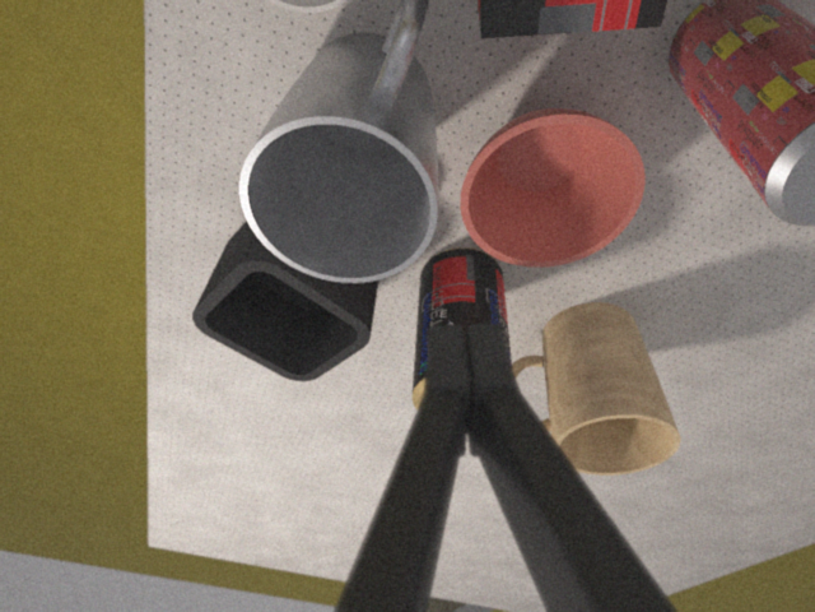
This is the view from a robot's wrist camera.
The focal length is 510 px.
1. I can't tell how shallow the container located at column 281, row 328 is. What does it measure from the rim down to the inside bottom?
~0.066 meters
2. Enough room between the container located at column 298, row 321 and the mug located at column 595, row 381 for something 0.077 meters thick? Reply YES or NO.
YES
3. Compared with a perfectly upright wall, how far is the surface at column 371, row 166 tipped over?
~5 deg
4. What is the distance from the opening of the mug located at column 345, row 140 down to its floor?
~0.111 meters
